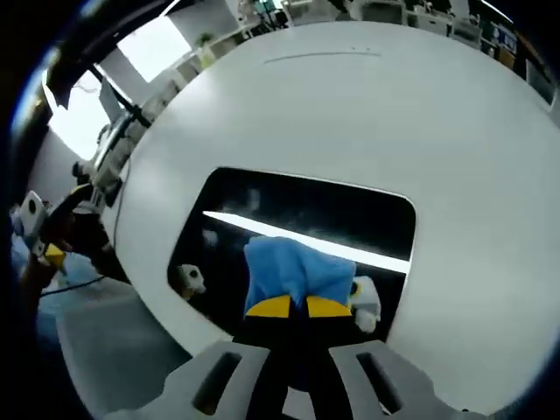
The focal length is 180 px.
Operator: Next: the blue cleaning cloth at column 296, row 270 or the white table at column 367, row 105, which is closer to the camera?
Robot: The blue cleaning cloth
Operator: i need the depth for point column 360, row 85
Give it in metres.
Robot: 0.213 metres
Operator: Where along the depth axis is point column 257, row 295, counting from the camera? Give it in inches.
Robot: 4.5 inches
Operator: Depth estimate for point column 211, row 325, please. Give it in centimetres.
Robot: 14.1 centimetres
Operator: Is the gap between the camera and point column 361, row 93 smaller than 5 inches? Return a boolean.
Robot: False
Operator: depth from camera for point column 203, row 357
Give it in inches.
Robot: 1.8 inches
